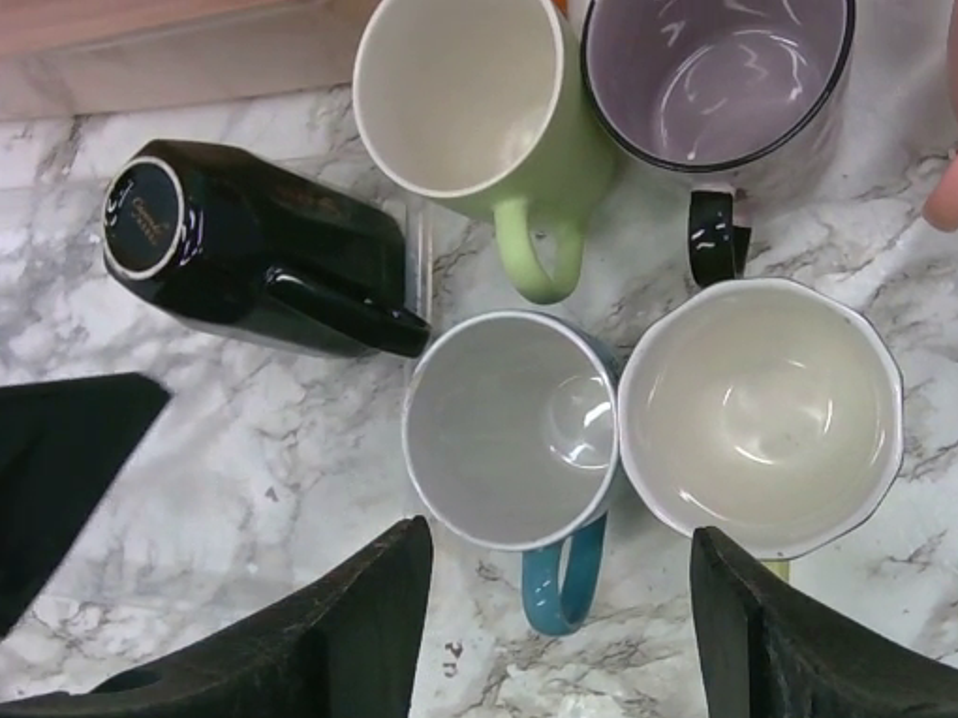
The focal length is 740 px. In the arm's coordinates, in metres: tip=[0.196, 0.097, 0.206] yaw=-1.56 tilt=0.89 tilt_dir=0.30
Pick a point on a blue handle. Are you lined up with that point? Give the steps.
Blue handle: at (556, 609)
Where the gripper would land if lowered vertically: (657, 507)
Offset right in the picture ≈ -0.045 m
Offset up in the picture ≈ -0.041 m
Picture right, in the arm's axes = (cos(yaw), sin(yaw)) = (cos(-1.56), sin(-1.56)) = (0.011, -1.000)
Picture up, in the arm's axes = (-sin(yaw), cos(yaw)) = (1.000, 0.011)
Move = offset right × picture right + offset up × picture up = -0.045 × (0.011, -1.000) + (-0.041) × (1.000, 0.011) = (-0.041, 0.045) m
Goal = tip + move = (0.196, 0.097) + (-0.041, 0.045) = (0.155, 0.142) m
Length of the move = √((-0.041)² + 0.045²) = 0.061 m
Lined up (within 0.02 m)? 0.061 ≥ 0.02, so no
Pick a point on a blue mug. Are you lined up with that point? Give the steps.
Blue mug: at (511, 403)
Where the gripper would land if lowered vertically: (657, 507)
Offset right in the picture ≈ -0.083 m
Offset up in the picture ≈ 0.037 m
Picture right, in the arm's axes = (cos(yaw), sin(yaw)) = (cos(-1.56), sin(-1.56)) = (0.011, -1.000)
Picture up, in the arm's axes = (-sin(yaw), cos(yaw)) = (1.000, 0.011)
Move = offset right × picture right + offset up × picture up = -0.083 × (0.011, -1.000) + 0.037 × (1.000, 0.011) = (0.036, 0.083) m
Goal = tip + move = (0.196, 0.097) + (0.036, 0.083) = (0.232, 0.180) m
Length of the move = √(0.036² + 0.083²) = 0.090 m
Lined up (within 0.02 m)? 0.090 ≥ 0.02, so no
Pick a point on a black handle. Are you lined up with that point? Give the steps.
Black handle: at (720, 243)
Where the gripper would land if lowered vertically: (657, 507)
Offset right in the picture ≈ 0.015 m
Offset up in the picture ≈ 0.087 m
Picture right, in the arm's axes = (cos(yaw), sin(yaw)) = (cos(-1.56), sin(-1.56)) = (0.011, -1.000)
Picture up, in the arm's axes = (-sin(yaw), cos(yaw)) = (1.000, 0.011)
Move = offset right × picture right + offset up × picture up = 0.015 × (0.011, -1.000) + 0.087 × (1.000, 0.011) = (0.087, -0.014) m
Goal = tip + move = (0.196, 0.097) + (0.087, -0.014) = (0.283, 0.083) m
Length of the move = √(0.087² + (-0.014)²) = 0.088 m
Lined up (within 0.02 m)? 0.088 ≥ 0.02, so no
